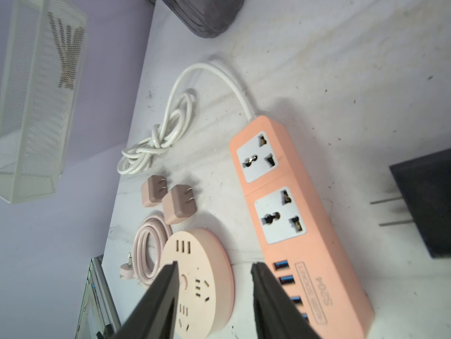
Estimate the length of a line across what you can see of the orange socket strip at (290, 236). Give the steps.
Physical size ≈ 5.6 cm
Edge pixels: (262, 250), (329, 218)
Size in the image = √((329 - 262)² + (250 - 218)²) = 74 px
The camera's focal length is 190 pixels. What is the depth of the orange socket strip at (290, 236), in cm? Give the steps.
Depth = focal length × physical size / size in the image = 190 × 5.6 / 74 = 14.4 cm
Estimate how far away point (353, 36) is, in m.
0.151
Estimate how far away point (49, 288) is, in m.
0.531
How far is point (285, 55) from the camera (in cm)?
19.3
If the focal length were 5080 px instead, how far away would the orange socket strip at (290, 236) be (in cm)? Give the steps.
Depth = focal length × physical size / size in the image = 5080 × 5.6 / 74 = 384.4 cm
